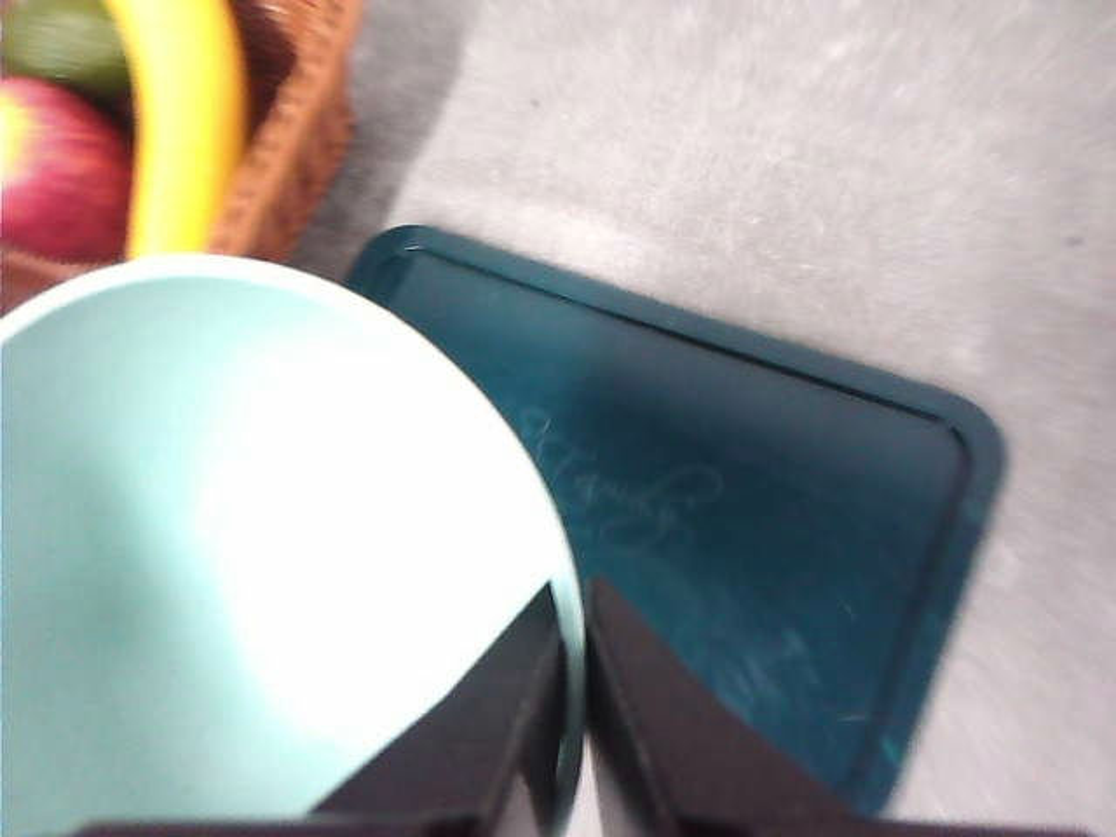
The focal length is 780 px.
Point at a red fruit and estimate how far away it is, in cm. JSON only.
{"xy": [63, 152], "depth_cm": 30.9}
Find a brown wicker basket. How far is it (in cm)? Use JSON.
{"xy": [285, 138], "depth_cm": 29.4}
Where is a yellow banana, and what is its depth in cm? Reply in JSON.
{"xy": [183, 53], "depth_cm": 30.5}
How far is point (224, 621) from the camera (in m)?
0.16
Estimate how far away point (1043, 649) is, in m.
0.26
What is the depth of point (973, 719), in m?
0.26
